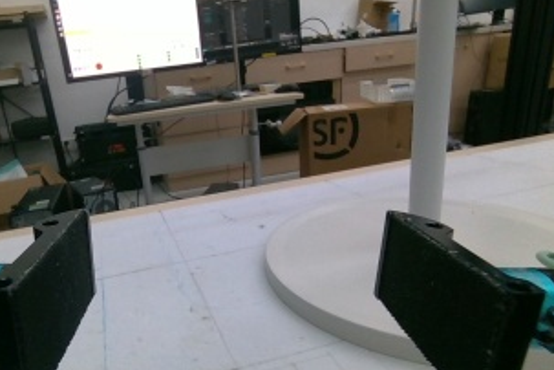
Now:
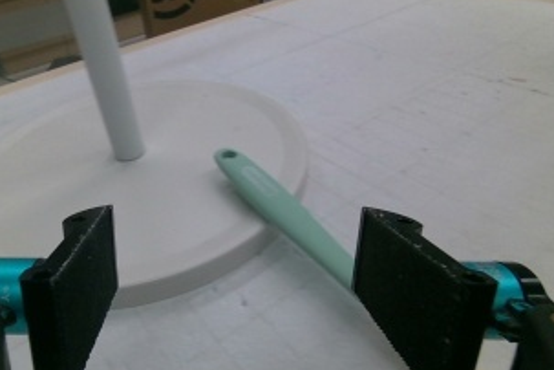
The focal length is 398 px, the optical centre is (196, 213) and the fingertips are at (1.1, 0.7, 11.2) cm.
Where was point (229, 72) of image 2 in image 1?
[476, 198]
